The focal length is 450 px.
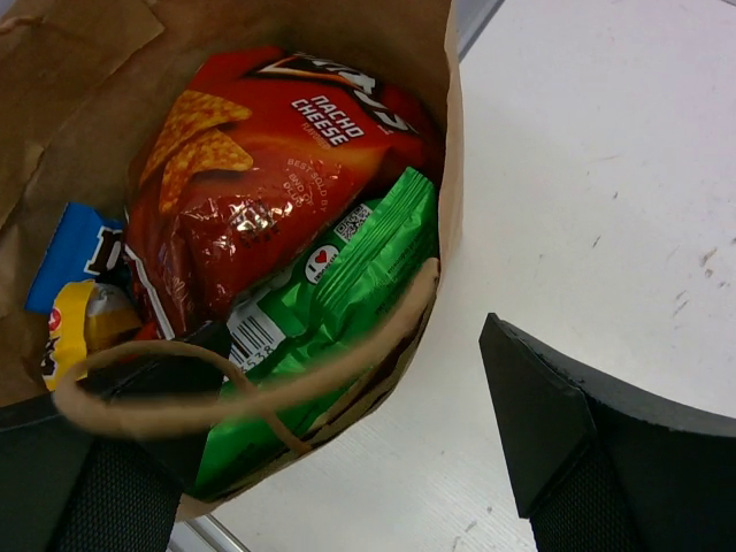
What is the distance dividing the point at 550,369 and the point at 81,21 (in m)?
0.238

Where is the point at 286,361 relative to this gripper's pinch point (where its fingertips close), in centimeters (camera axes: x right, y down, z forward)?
(-3.0, 1.1, 4.4)

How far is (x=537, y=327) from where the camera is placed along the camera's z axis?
16.35 inches

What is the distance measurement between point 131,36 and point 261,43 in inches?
2.81

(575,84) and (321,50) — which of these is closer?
(321,50)

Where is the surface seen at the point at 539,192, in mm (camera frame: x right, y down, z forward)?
(161, -85, 436)

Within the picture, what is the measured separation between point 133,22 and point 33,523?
22.6 cm

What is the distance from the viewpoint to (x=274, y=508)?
43.0 cm

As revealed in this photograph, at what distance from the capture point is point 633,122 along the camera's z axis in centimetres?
43.2

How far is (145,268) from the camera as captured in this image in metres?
0.201

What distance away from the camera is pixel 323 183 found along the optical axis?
18.6 cm

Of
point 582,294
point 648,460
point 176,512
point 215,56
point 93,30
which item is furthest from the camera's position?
point 582,294

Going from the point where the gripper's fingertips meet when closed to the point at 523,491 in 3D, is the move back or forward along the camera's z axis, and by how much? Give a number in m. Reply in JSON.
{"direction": "back", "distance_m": 0.038}

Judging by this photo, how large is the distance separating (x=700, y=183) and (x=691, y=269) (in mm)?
83

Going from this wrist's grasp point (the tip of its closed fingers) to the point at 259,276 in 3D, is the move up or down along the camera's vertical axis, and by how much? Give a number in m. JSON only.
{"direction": "up", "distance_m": 0.026}

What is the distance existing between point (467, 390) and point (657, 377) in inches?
6.51

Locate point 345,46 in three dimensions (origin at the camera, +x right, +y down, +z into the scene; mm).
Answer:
(-16, -128, 245)

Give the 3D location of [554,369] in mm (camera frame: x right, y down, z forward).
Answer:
(43, 21, 106)

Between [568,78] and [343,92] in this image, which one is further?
[568,78]

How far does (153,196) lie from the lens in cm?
20.6

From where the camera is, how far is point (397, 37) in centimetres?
21.3

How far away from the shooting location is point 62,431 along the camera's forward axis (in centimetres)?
6.8

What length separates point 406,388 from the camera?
1.399ft

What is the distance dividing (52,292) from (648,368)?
0.447 metres

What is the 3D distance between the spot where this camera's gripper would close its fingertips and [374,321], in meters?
0.052

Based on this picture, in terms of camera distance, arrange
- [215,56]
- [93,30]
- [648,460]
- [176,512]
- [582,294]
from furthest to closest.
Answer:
[582,294], [215,56], [93,30], [176,512], [648,460]

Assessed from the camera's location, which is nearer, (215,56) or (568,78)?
(215,56)
